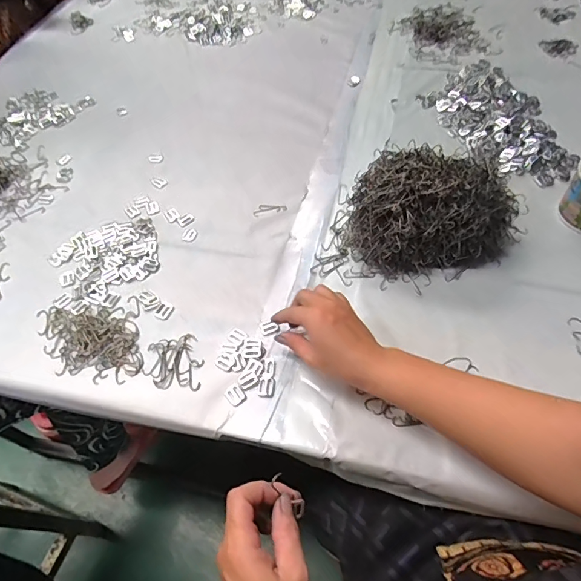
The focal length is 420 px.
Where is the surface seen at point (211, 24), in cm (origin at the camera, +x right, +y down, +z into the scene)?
(-17.2, -58.0, 91.5)

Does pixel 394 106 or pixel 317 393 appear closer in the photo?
pixel 317 393

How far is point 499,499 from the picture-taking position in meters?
0.407

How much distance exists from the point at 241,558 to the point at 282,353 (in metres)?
0.227

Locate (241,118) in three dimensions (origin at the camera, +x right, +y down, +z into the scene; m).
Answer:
(-0.090, -0.316, 0.772)

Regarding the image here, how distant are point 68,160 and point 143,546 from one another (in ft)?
3.260

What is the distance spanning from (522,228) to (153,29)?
0.878 metres

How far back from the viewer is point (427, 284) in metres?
0.539

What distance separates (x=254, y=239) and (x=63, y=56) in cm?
66.7

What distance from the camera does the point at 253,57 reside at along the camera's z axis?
0.876 meters

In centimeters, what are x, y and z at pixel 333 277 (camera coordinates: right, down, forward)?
(5.7, -1.7, 55.2)

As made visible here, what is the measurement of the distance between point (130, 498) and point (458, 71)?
1299 mm

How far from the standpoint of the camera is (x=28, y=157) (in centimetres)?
71.4

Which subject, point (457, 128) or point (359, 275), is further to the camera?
point (457, 128)

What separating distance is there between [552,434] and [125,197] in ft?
2.020

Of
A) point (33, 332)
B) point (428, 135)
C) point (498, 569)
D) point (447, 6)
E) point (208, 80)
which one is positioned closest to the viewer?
point (498, 569)

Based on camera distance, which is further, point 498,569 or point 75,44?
point 75,44

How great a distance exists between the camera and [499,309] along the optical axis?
0.517 meters

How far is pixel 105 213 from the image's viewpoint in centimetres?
62.7

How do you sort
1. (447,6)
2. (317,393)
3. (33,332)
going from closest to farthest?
(317,393) → (33,332) → (447,6)

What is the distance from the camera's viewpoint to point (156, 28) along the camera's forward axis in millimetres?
942

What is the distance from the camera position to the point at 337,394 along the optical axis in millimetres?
462

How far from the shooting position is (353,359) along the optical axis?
0.402 m
